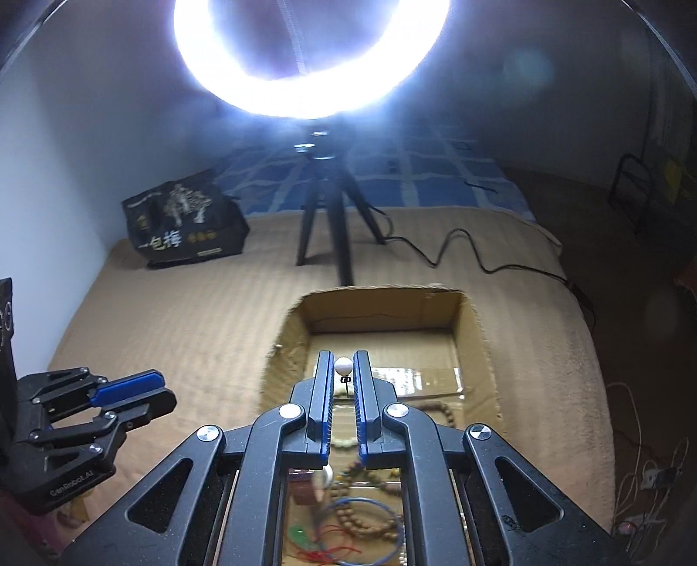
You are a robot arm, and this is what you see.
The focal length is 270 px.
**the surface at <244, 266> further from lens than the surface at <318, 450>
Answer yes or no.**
yes

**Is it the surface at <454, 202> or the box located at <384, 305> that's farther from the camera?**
surface at <454, 202>

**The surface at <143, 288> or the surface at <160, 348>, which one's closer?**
surface at <160, 348>

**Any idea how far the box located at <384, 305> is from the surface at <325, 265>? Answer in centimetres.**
14.2

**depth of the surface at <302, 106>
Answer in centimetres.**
20.2

